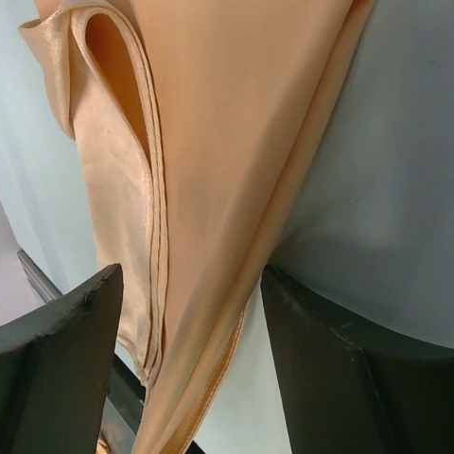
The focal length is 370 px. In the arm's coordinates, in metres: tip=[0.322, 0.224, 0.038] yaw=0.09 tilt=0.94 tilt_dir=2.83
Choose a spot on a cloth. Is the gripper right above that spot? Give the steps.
Cloth: at (194, 182)
Going straight down, the gripper lands at: (234, 250)
Offset right in the image ≈ -0.023 m
Offset up in the image ≈ 0.025 m
Image right, in the arm's axes = (cos(yaw), sin(yaw)) = (cos(0.09), sin(0.09)) = (0.996, 0.090)
Image up, in the arm's axes = (-sin(yaw), cos(yaw)) = (-0.090, 0.996)
Move = offset right · image right + offset up · image up = -0.023 · (0.996, 0.090) + 0.025 · (-0.090, 0.996) = (-0.025, 0.023) m
New position = tip + move = (0.322, 0.224) + (-0.025, 0.023) = (0.297, 0.247) m
Distance to move = √((-0.025)² + 0.023²) = 0.034 m
Lined up (within 0.02 m)? 0.034 ≥ 0.02, so no
